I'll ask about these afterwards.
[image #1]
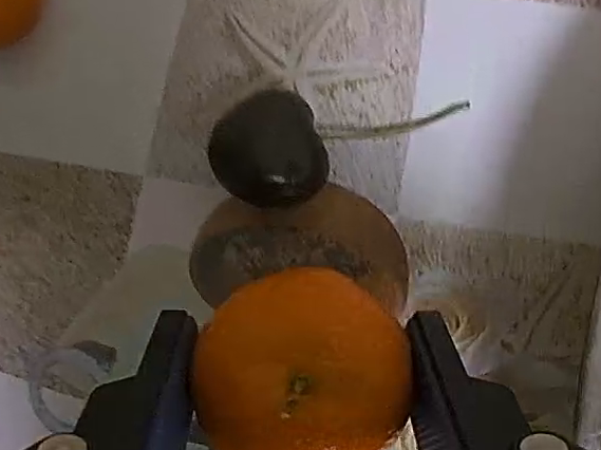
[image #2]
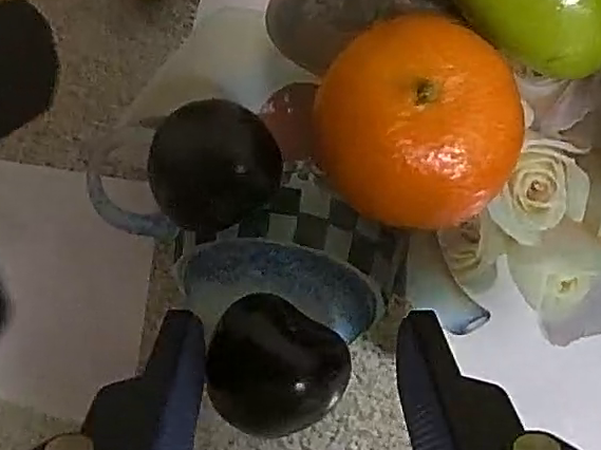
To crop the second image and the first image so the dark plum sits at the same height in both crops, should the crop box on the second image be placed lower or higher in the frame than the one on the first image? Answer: lower
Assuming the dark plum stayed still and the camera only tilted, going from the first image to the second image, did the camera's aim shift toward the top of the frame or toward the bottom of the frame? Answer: toward the top of the frame
